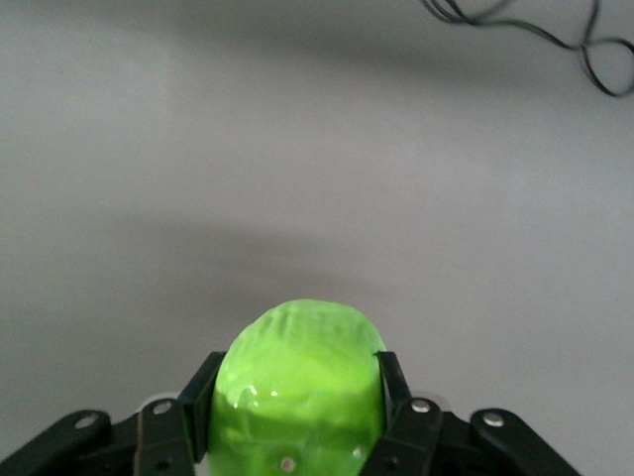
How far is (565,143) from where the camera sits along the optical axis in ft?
1.39

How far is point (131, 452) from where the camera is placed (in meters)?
0.10

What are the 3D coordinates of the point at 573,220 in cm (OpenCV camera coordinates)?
(29.4, -2.2, 44.0)

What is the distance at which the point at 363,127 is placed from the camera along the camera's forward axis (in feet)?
1.44

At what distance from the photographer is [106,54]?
0.44 m

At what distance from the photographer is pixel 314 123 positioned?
0.44 meters

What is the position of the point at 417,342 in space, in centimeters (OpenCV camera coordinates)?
(12.4, 13.0, 48.3)

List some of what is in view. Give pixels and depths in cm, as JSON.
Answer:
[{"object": "apple", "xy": [297, 367], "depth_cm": 12.4}]

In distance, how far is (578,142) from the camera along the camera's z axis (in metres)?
0.42

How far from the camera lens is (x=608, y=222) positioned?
43.8cm

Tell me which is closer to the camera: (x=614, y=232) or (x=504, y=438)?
(x=504, y=438)

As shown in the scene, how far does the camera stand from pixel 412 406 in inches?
4.48

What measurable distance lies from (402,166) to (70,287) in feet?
1.49

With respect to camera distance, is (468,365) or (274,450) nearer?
(274,450)

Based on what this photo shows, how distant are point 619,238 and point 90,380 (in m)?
0.70

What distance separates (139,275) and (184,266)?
0.06 metres

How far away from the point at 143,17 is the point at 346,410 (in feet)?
1.59
